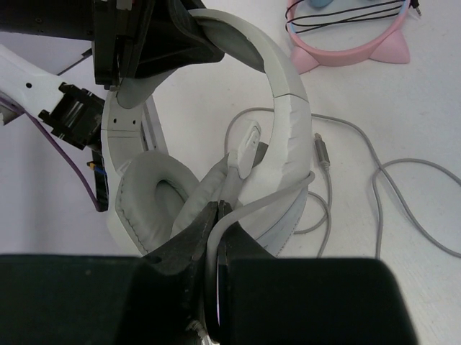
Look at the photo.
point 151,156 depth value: 0.244 meters
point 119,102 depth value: 0.241 meters
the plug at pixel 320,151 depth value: 0.379 meters
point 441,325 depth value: 0.280 meters
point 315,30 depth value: 0.465 meters
